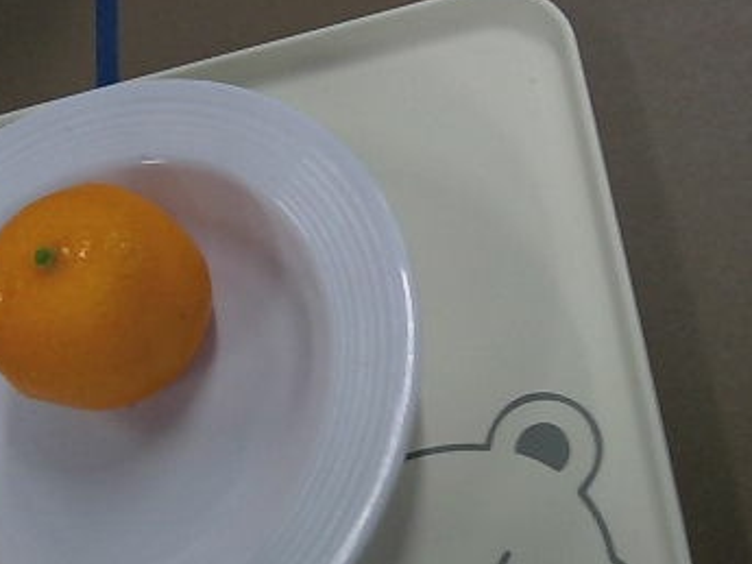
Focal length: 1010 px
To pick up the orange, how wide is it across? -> 0.067 meters
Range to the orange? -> 0.287 meters
